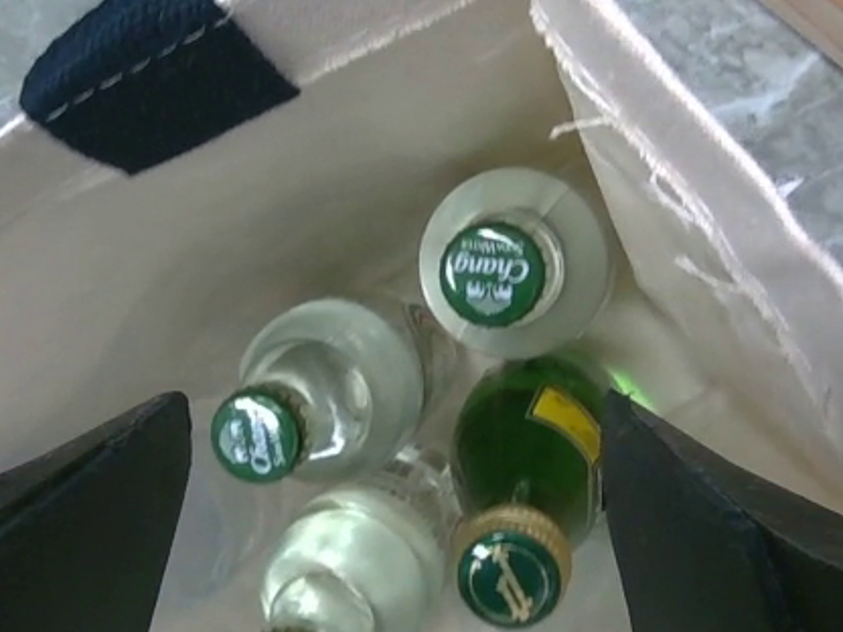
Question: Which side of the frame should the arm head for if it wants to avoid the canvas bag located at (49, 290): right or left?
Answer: Right

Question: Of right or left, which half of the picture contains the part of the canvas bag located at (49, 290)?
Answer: Left

